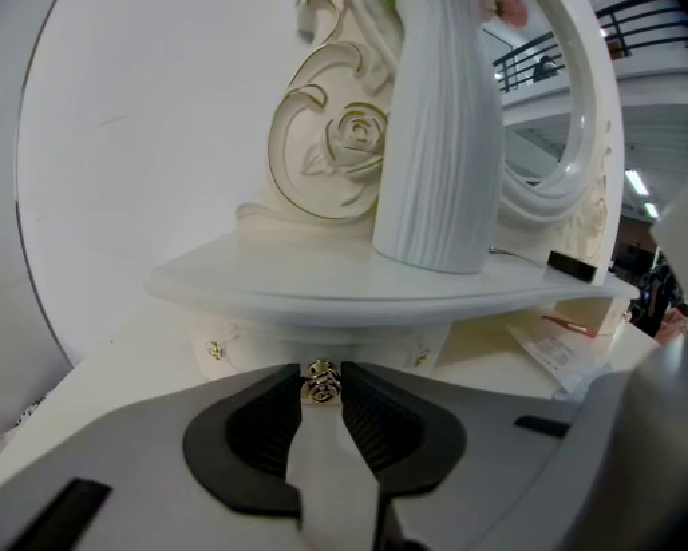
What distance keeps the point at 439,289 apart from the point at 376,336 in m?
0.04

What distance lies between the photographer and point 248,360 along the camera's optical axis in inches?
4.03

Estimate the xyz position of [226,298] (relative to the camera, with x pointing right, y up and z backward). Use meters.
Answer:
(-0.052, -0.011, -0.081)

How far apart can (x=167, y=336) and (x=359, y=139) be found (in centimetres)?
25.3

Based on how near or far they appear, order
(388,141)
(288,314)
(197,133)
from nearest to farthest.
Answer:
1. (288,314)
2. (388,141)
3. (197,133)

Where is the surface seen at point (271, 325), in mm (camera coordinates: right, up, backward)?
(-37, -26, -98)

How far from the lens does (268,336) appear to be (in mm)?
99

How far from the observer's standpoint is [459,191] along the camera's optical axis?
0.11 metres

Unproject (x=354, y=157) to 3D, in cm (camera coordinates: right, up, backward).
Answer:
(1.0, 10.4, -16.2)

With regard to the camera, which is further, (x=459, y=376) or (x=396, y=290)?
(x=459, y=376)

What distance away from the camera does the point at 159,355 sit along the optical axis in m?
0.12

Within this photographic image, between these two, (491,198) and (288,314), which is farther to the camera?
(491,198)

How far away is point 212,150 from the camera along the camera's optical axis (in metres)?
0.16

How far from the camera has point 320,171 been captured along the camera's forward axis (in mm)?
177

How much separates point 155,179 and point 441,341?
0.32 m

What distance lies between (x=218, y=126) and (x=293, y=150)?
0.09 metres

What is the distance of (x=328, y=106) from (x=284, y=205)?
0.346ft

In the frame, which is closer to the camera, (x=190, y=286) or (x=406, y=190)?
(x=190, y=286)

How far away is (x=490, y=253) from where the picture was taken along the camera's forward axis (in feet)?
0.72

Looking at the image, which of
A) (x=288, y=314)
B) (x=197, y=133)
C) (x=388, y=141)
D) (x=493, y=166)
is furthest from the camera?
(x=197, y=133)

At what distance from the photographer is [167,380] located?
4.28 inches

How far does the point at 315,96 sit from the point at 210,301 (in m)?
0.20

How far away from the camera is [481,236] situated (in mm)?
120
